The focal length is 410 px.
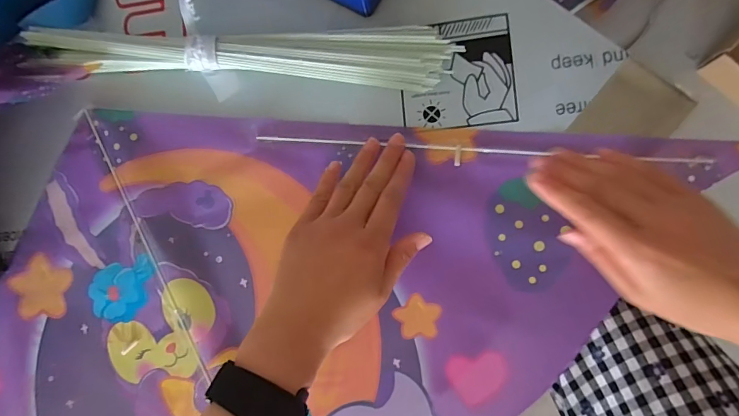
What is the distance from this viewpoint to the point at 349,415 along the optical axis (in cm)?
34.3

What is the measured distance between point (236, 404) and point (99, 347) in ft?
0.703

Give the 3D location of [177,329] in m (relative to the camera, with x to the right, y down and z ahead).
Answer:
(-0.170, 0.108, 0.363)

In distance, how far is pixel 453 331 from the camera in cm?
33.3

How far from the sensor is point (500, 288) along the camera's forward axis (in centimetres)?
33.0

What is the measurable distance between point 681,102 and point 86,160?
50.5 centimetres

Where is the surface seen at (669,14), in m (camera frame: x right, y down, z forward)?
(0.554, -0.357, 0.757)

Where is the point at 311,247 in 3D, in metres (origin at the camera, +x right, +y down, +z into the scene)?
(-0.042, 0.028, 0.296)

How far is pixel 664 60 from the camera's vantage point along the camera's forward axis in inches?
31.24

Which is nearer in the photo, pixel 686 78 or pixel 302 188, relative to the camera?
pixel 302 188

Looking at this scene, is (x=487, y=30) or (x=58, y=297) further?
(x=58, y=297)

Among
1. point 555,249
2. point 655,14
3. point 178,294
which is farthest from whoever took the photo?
point 655,14

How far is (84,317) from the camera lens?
377 mm

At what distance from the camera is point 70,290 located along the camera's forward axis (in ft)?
1.258

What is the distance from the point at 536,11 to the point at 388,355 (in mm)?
309

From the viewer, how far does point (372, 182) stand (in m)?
0.319

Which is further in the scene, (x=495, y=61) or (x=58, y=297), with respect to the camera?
(x=58, y=297)

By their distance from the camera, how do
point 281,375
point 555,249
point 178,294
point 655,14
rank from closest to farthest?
point 281,375 → point 555,249 → point 178,294 → point 655,14

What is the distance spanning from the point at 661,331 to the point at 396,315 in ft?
0.653

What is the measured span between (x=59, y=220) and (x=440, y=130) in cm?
36.2

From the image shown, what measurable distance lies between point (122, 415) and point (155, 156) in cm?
23.5

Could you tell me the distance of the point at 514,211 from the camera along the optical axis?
0.330 metres

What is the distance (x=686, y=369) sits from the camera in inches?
11.65
